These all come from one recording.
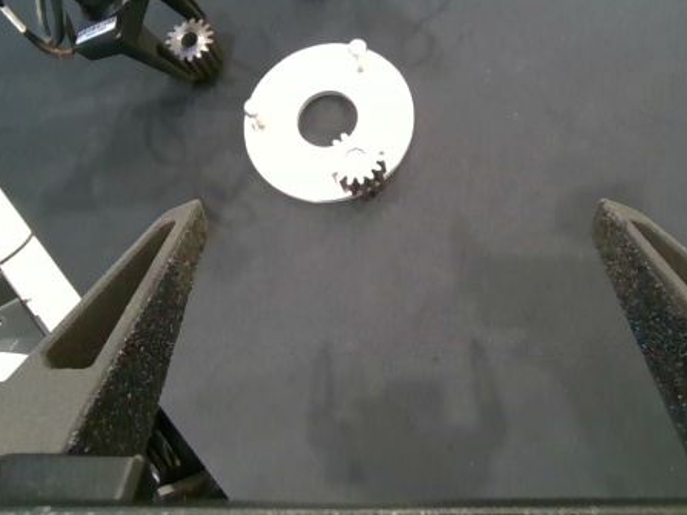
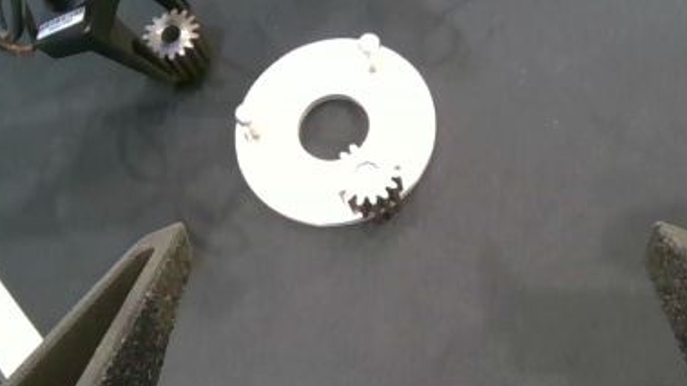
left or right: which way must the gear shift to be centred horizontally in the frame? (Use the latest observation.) right
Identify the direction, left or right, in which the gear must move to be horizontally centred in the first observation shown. right
